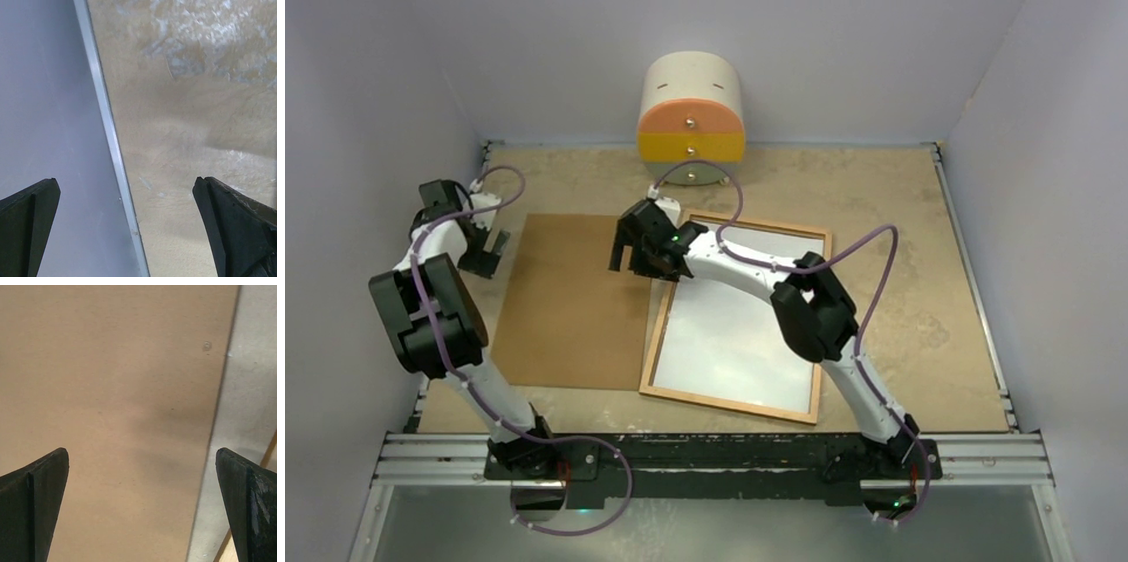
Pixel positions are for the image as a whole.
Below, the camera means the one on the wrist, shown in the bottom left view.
How far are the pincers' tips from the plain brown backing board at x=86, y=371? A rough figure will do.
=> 9 centimeters.
